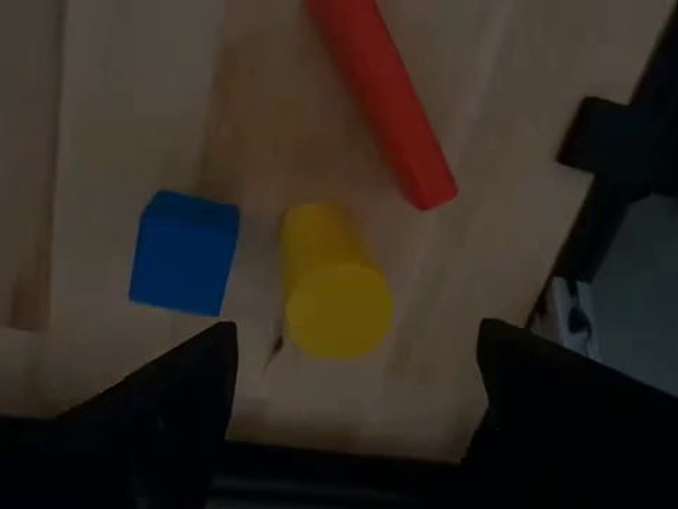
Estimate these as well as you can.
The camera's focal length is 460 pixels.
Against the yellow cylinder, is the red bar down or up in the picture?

Up.

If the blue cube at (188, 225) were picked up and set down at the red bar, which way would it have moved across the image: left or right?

Right.

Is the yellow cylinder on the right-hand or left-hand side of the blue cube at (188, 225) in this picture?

Right.

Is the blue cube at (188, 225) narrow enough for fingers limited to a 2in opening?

Yes.

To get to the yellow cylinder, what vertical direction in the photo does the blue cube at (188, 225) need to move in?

Down.

